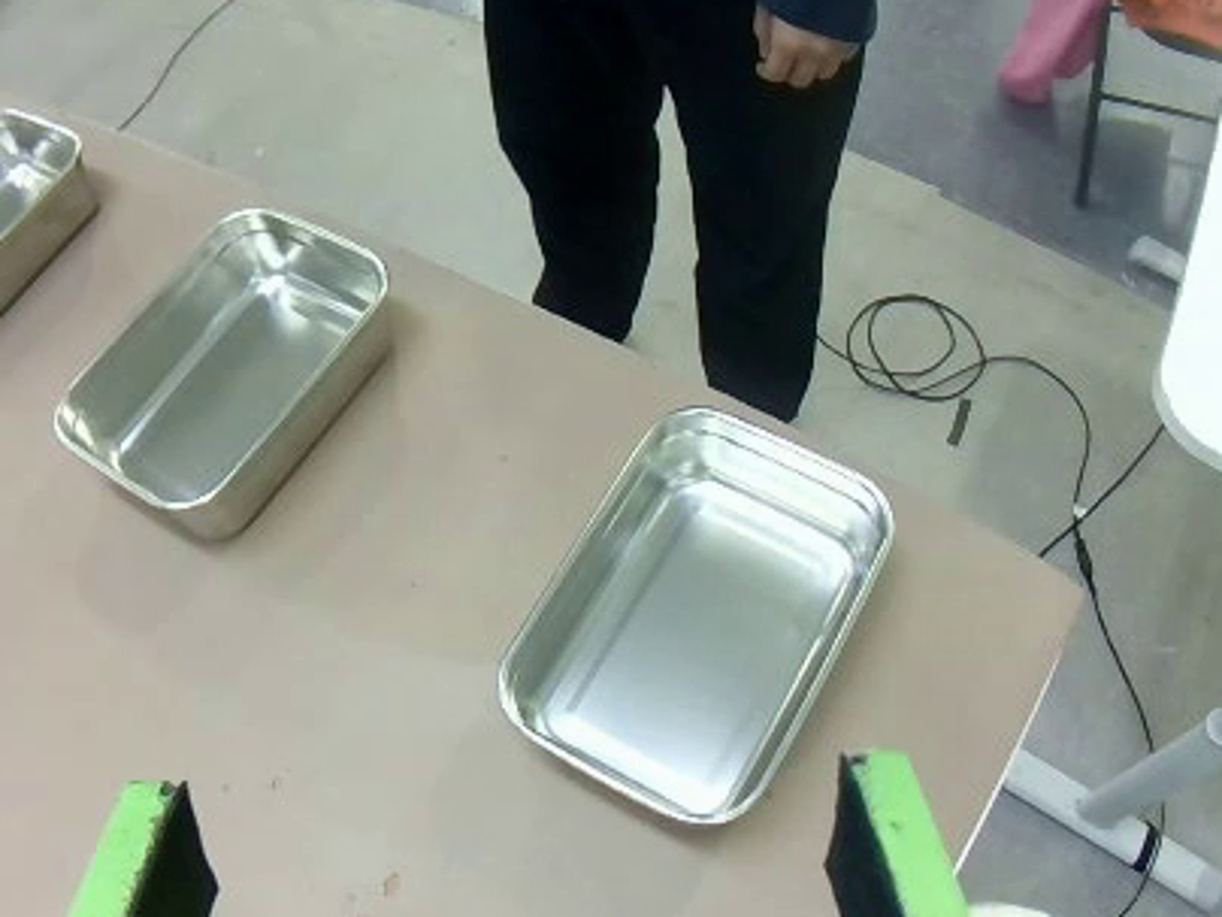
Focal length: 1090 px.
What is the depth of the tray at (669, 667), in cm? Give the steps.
Actual span ≈ 13.3 cm
Edges: (574, 548), (824, 678)
Span in pixels = √((824 − 574)² + (678 − 548)²) = 282 px
Distance from the camera = focal length × actual span / span in pixels = 1090 × 13.3 / 282 = 51.4 cm
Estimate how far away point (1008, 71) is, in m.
1.745
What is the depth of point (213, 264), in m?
0.621
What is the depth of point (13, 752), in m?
0.550
